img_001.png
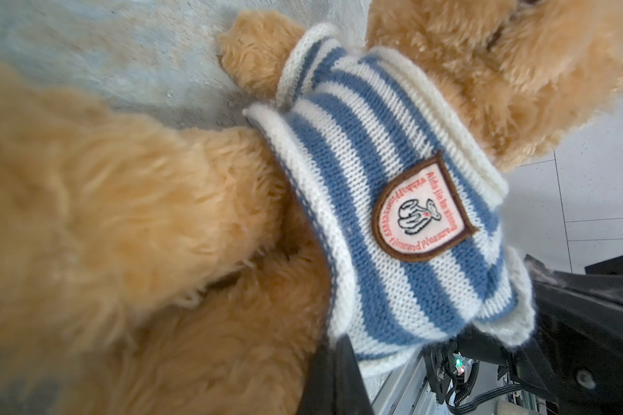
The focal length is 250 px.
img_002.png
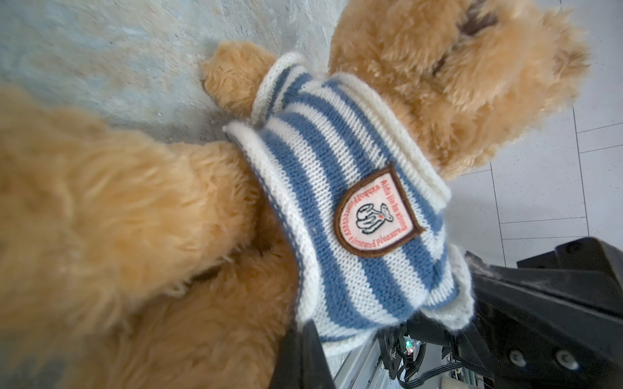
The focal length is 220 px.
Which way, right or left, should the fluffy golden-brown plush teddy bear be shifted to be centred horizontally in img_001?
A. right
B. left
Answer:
A.
